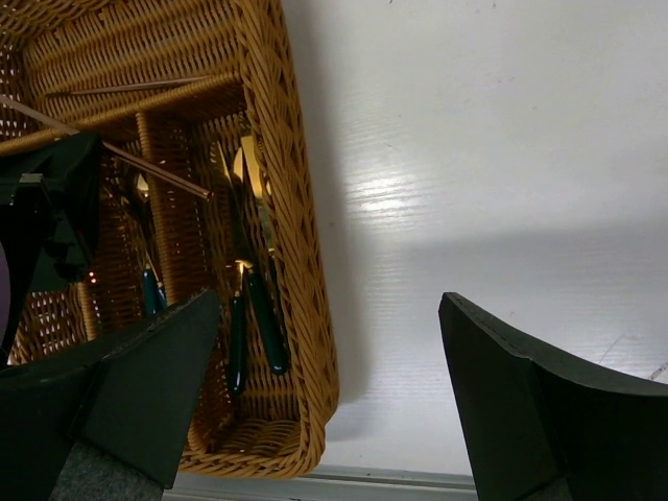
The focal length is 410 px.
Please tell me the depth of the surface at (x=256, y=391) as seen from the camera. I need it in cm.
33.5
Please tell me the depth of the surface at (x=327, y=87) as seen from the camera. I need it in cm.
29.6
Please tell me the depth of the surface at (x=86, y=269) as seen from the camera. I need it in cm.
25.4
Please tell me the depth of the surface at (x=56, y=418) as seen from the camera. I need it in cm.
6.7
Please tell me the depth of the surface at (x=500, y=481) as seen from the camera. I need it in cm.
9.1
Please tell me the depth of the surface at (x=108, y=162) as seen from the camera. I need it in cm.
35.0
